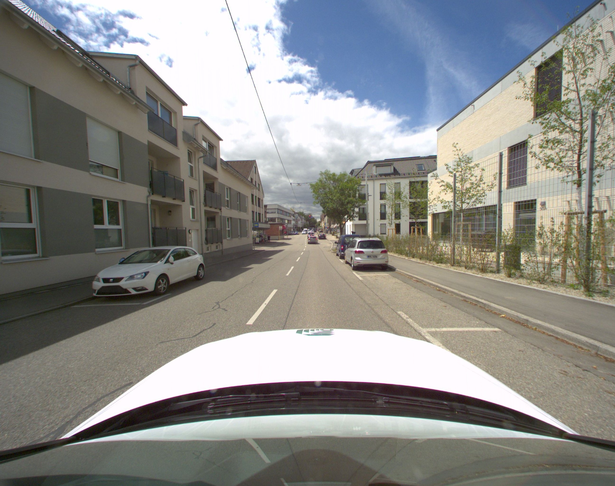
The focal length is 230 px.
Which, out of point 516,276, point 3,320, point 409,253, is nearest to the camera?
point 3,320

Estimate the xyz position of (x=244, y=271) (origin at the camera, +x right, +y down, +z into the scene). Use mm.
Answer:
(-3319, 1435, 11335)

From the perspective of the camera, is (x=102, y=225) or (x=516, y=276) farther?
(x=102, y=225)

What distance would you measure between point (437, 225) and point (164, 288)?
25.3 metres

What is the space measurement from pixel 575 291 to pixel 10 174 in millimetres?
14522

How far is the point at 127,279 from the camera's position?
6172mm

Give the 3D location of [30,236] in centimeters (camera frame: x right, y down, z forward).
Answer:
(-842, -14, 688)

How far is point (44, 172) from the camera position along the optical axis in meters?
7.08

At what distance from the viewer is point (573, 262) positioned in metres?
5.55

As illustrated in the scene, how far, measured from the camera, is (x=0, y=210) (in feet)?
19.8

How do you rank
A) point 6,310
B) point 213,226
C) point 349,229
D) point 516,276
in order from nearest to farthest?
point 6,310
point 516,276
point 213,226
point 349,229

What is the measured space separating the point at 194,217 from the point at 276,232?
4411cm

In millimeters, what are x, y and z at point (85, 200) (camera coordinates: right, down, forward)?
(-8143, -1452, 8270)

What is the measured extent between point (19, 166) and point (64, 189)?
4.00 ft

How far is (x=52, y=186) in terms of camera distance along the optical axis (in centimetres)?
727

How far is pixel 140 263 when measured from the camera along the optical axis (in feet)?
22.4

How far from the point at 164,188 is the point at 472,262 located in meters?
15.1

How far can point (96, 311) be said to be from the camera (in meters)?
5.28

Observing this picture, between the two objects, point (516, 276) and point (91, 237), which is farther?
point (91, 237)

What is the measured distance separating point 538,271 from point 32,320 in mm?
12066

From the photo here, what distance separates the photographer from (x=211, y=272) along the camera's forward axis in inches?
443

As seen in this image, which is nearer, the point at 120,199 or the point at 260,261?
the point at 120,199

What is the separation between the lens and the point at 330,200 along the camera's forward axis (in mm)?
22615
